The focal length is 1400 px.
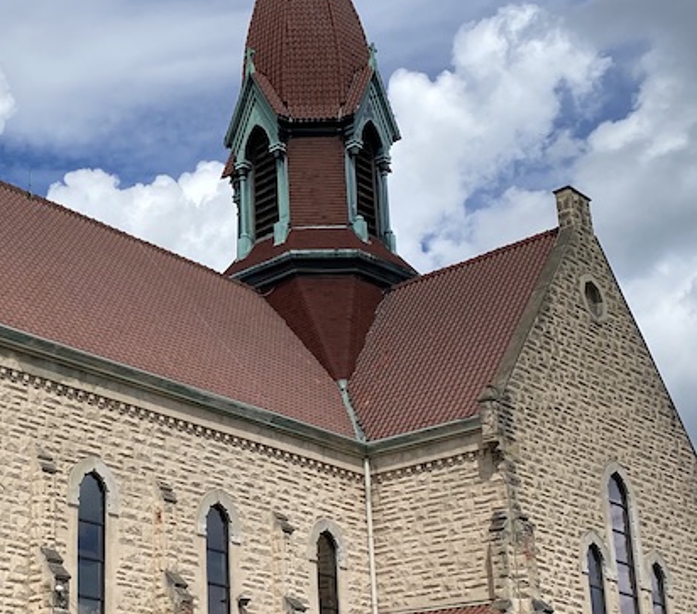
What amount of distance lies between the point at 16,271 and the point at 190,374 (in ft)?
13.8

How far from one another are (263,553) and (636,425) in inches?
441

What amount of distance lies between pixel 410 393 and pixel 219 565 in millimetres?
7131

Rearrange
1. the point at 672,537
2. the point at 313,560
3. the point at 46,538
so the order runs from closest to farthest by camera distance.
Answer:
the point at 46,538
the point at 313,560
the point at 672,537

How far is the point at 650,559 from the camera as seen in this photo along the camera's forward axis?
3407 cm

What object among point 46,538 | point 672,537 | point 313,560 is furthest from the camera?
point 672,537

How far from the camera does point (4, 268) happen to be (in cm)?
2670

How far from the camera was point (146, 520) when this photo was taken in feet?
85.3

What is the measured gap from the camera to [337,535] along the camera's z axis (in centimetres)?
3059

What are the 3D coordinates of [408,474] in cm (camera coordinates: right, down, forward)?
(133, 374, 3128)

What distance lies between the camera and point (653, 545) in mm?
34392

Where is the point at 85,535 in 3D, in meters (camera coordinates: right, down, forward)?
(-4.78, 4.16, 24.93)

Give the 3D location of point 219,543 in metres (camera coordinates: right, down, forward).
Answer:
(-2.60, 4.79, 27.90)

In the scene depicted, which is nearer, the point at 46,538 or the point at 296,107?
the point at 46,538

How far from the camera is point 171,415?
27387mm

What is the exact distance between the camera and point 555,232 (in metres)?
34.7

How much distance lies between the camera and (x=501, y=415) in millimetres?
29990

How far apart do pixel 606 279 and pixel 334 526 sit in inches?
399

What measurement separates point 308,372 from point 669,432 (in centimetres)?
971

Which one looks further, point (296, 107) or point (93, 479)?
point (296, 107)

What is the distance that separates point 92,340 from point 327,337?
1009 cm

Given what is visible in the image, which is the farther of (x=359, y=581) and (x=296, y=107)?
(x=296, y=107)

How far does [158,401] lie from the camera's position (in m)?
27.2
